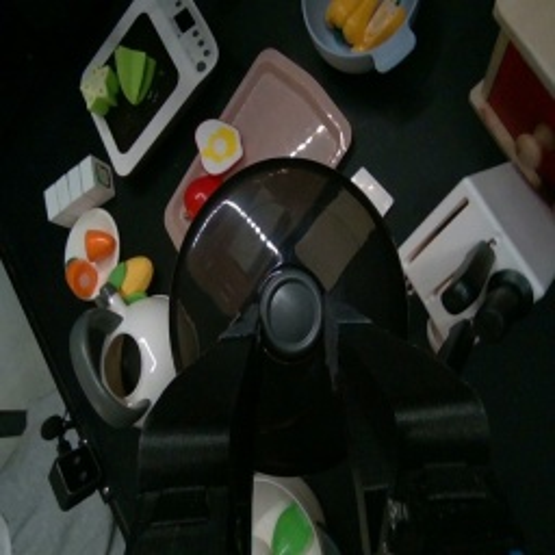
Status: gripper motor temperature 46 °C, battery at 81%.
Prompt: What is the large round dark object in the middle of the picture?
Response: A pot lid with a knob

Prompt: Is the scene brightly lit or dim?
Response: Dim

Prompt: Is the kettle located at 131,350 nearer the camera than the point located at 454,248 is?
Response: No

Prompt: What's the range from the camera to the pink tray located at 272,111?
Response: 41 cm

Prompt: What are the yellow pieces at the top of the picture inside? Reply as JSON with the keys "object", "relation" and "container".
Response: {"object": "yellow pieces", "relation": "in", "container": "blue bowl"}

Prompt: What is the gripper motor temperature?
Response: 46 °C

